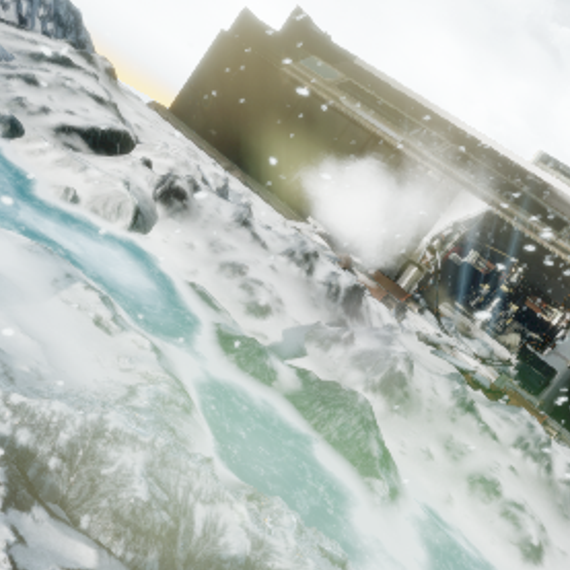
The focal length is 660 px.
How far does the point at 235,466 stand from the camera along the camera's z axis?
6.70 m

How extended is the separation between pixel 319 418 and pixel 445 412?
2748 millimetres

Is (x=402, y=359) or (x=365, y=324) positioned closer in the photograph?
(x=402, y=359)

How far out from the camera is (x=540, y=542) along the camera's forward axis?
8404 millimetres

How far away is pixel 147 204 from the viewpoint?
11062 millimetres

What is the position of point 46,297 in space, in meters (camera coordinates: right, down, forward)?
(-2.34, 0.10, 6.73)

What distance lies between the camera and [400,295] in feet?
46.0

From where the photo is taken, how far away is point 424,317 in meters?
14.0

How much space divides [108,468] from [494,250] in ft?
63.2

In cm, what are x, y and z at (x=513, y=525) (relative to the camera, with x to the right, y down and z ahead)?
(296, 307, 847)

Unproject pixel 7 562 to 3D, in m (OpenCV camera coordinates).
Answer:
(-1.30, 1.30, 3.29)

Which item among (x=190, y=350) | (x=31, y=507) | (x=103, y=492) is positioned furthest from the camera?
(x=190, y=350)

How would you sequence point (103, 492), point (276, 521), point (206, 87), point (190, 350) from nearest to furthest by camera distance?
point (103, 492), point (276, 521), point (190, 350), point (206, 87)

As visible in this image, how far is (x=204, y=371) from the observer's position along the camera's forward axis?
7760 mm

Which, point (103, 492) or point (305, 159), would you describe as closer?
point (103, 492)

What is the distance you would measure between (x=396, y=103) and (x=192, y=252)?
968cm

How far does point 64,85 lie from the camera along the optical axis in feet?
41.9

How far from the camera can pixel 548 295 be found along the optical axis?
69.2 ft

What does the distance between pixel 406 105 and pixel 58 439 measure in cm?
1572

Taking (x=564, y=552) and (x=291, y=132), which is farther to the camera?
(x=291, y=132)

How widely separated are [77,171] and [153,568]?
754cm

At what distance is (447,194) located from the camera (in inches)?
560

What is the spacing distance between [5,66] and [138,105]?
15.4ft
